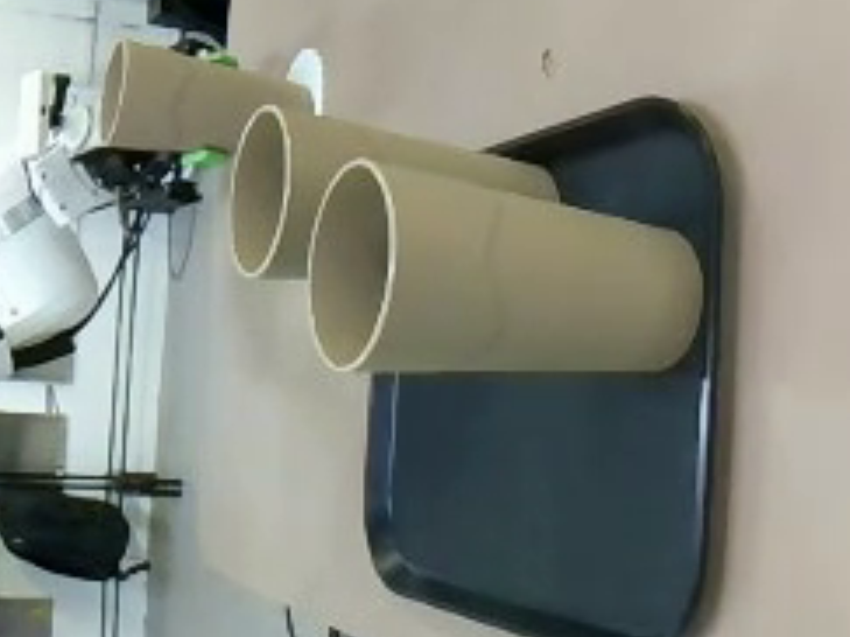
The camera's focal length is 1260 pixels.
What's the cup at (438, 278)'s width?
The cup at (438, 278) measures 0.071 m across.

How far do you reckon the tray at (540, 505) is from the cup at (438, 278)?
The cup at (438, 278) lies at a distance from the tray at (540, 505) of about 0.215 m.

Give me the longest visible dimension of the cup at (438, 278).
Measured end to end, the cup at (438, 278) is approximately 0.170 m.

